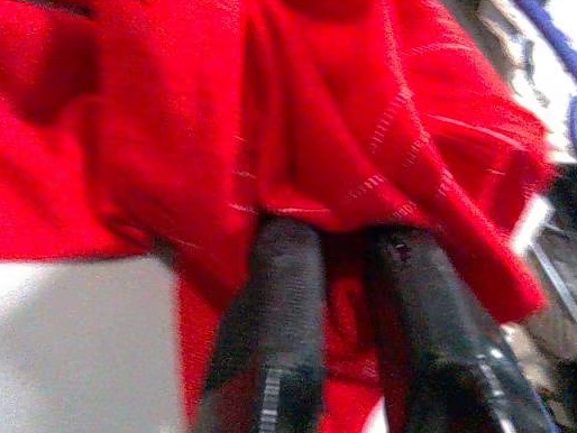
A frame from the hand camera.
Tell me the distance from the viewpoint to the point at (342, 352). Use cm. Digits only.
8.8
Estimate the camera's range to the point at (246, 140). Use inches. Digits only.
3.3
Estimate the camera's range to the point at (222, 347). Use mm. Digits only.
61
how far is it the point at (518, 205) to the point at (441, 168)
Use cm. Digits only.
3.0
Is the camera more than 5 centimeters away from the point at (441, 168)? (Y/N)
Y
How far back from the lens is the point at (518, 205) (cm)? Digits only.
9.2
